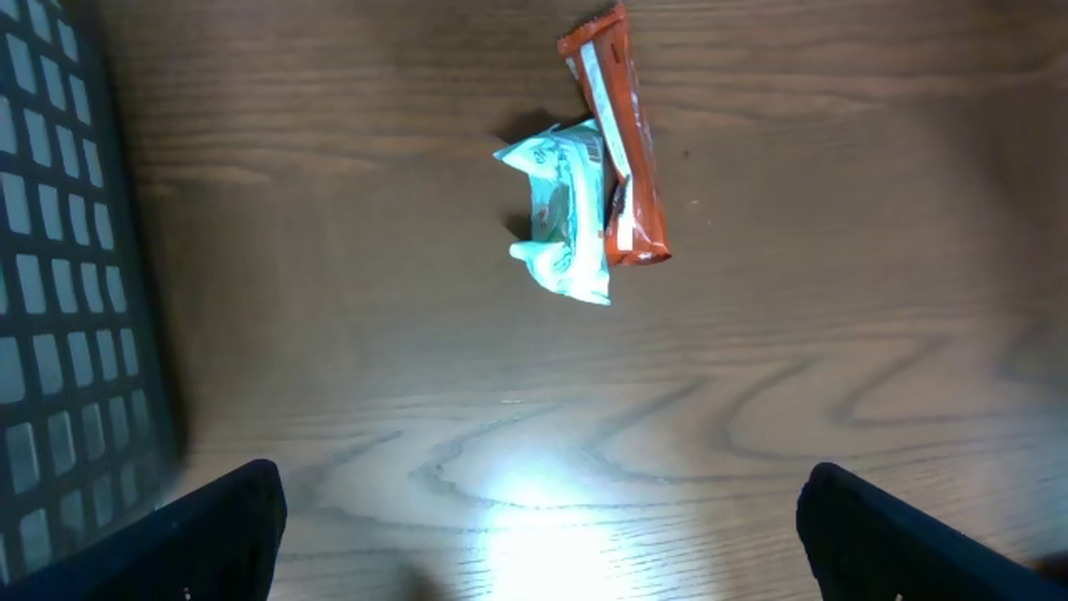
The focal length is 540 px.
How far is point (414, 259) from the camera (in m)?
0.373
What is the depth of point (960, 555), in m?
0.063
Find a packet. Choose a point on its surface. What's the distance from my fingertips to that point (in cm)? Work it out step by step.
Where the fingertips would meet: pixel (532, 493), depth ≈ 9.5 cm
Packet: pixel (558, 157), depth ≈ 33.7 cm
Ahead = object depth - fingertip depth = 33.7 - 9.5 = 24.2 cm
Right of the fingertips ≈ 1.3 cm
Down from the fingertips ≈ -12.3 cm
Total distance = √(ahead² + right² + down²) = √(24.2² + 1.3² + (-12.3)²) = 27.2 cm
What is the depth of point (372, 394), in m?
0.371
